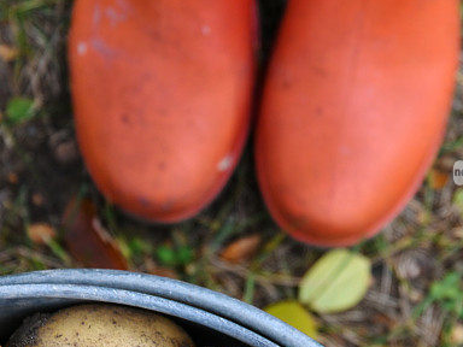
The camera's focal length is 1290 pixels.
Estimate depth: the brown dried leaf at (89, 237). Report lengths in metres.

approx. 0.706 metres

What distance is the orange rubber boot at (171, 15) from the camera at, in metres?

approx. 0.641 metres

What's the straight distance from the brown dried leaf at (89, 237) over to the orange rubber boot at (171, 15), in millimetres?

approx. 142 millimetres

